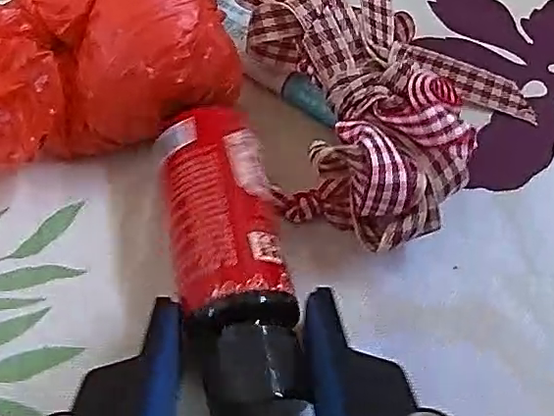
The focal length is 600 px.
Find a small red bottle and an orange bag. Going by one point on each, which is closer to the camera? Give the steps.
Small red bottle: pixel (235, 288), depth ≈ 11.1 cm
Orange bag: pixel (77, 68), depth ≈ 13.7 cm
Depths: 11.1 < 13.7
Closer: small red bottle
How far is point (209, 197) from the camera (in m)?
0.124
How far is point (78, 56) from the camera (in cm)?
13.7
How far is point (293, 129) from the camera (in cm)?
16.6
